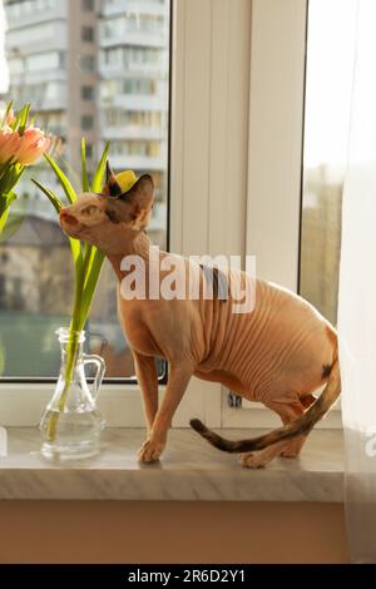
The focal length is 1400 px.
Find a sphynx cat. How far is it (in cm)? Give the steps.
Pixel: (213, 335)
Opposite edges: (73, 204), (311, 427)
Size in pixels = √((311 − 73)² + (427 − 204)²) = 326 px
Real size ≈ 39.4 cm
Depth = focal length × real size ÷ size in pixels = 1400 × 39.4 ÷ 326 = 169.2 cm
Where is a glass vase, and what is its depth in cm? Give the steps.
Pixel: (73, 404)
Opposite edges: (68, 459), (79, 332)
Size in pixels = √((79 − 68)² + (459 − 332)²) = 127 px
Real size ≈ 15.7 cm
Depth = focal length × real size ÷ size in pixels = 1400 × 15.7 ÷ 127 = 173.1 cm
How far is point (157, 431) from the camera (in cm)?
169.4
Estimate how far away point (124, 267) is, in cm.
167.5
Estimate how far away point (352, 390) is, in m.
1.64
